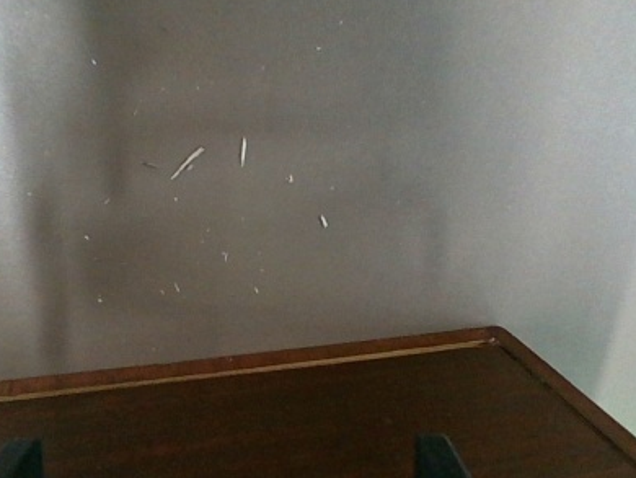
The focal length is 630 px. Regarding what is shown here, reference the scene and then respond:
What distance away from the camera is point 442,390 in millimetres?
274

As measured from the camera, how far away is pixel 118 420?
23.6 centimetres

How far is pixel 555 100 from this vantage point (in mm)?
291

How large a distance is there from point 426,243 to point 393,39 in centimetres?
9.4

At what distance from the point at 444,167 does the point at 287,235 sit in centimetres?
7.6

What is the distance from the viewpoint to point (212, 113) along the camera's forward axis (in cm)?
23.8

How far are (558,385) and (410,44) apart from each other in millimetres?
160

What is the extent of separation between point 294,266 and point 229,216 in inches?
1.53

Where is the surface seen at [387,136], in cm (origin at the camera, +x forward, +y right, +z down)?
(26.8, 2.9, -4.3)

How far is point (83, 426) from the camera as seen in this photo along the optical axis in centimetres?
23.0

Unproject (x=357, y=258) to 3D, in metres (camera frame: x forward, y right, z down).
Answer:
(0.285, 0.017, 0.009)

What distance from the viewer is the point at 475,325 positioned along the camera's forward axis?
0.325 metres

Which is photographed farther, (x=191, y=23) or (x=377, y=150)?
(x=377, y=150)

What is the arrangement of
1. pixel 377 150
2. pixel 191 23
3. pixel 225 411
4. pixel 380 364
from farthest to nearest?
pixel 380 364 > pixel 377 150 > pixel 225 411 > pixel 191 23

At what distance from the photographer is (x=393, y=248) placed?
290 mm

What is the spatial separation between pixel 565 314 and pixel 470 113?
0.131m

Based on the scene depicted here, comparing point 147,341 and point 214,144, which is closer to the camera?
point 214,144

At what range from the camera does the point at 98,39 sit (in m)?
0.214

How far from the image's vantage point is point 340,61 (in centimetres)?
24.8

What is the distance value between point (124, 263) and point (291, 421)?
9.0cm

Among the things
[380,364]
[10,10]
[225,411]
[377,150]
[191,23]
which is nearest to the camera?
[10,10]

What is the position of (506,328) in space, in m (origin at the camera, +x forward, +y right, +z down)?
(0.334, 0.096, 0.046)

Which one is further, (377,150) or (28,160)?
(377,150)
